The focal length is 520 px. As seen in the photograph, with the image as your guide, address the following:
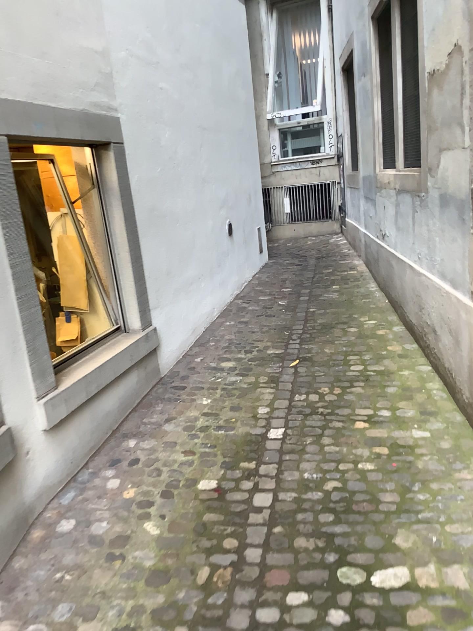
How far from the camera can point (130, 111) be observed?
3279 mm

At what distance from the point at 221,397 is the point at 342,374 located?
78 cm

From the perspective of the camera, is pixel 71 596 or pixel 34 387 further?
pixel 34 387

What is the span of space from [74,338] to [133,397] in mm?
549

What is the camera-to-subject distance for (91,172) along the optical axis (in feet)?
10.6

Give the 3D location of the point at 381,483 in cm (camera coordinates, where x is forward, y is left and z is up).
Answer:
(231, -64, -77)

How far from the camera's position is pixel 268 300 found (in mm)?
4918

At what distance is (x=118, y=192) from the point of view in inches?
127

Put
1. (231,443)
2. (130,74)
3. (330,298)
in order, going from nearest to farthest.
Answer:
1. (231,443)
2. (130,74)
3. (330,298)

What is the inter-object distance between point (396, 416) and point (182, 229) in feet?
7.12

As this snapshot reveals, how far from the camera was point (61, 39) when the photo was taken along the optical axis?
8.64ft

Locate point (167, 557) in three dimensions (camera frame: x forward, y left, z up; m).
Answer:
(2.04, 0.26, -0.97)

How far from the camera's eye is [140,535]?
7.11 feet

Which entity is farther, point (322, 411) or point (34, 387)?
point (322, 411)

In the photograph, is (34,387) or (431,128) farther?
(431,128)

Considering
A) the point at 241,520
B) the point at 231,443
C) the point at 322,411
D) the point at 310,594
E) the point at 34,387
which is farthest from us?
the point at 322,411

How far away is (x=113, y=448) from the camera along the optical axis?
2.80 metres

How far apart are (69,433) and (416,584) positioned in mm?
1684

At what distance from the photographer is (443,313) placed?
2906mm

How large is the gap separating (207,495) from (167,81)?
9.84ft

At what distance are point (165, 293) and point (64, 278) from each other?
2.80ft

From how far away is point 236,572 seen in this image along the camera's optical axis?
1947 mm

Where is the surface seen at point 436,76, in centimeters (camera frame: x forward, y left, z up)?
(262, -100, 116)
